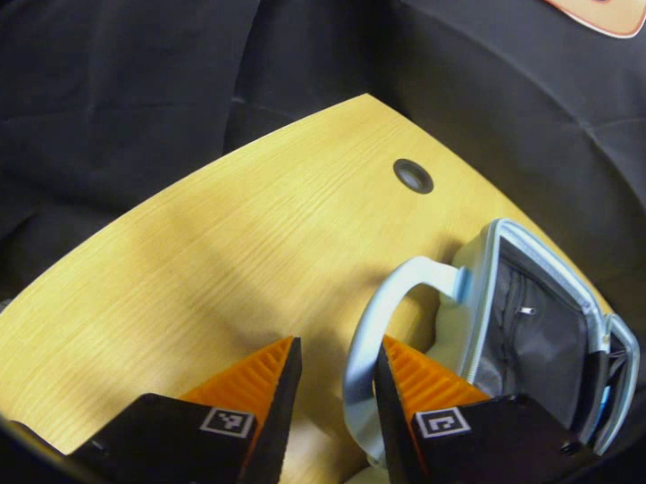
Work out how far the point at x=175, y=32 is from the point at x=419, y=84. Measure in centimeters. Round it. Reply in plain English.
The straight-line distance between the point at x=175, y=32 and the point at x=419, y=84 is 34 centimetres.

Work out how far the point at x=413, y=402 is from the point at x=419, y=179. Measure in centimeters. Round it. Reply in plain English.
The straight-line distance between the point at x=413, y=402 and the point at x=419, y=179 is 26 centimetres.

Work out how far the point at x=297, y=329 is from the point at x=396, y=401. Measure in centimeters. Round it. Reply in plain English.
The straight-line distance between the point at x=297, y=329 and the point at x=396, y=401 is 8 centimetres.

Which object, the point at x=297, y=329 or the point at x=413, y=402, has more distance to the camera? Reply in plain English.
Measured from the camera, the farther of the point at x=297, y=329 and the point at x=413, y=402 is the point at x=297, y=329.

